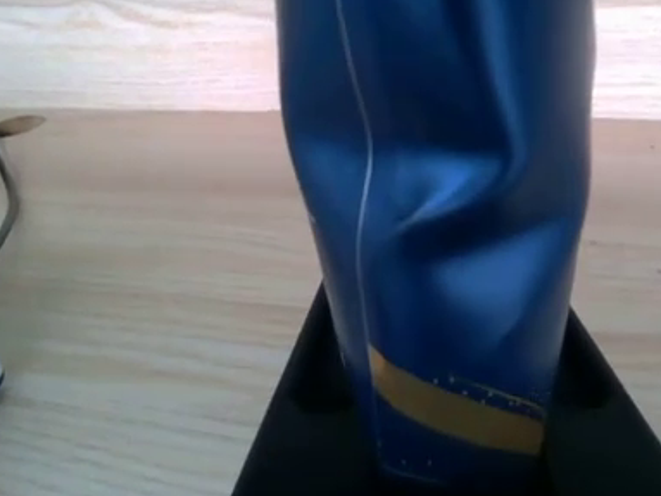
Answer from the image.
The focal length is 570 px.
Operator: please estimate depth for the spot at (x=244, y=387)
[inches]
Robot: 8.7 inches
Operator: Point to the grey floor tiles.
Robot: not in this picture
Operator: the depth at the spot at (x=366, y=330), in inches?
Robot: 2.4 inches
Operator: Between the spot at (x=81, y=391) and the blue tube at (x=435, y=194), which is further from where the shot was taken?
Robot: the spot at (x=81, y=391)
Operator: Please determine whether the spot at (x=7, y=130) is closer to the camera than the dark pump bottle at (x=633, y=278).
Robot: can't see any dark pump bottle
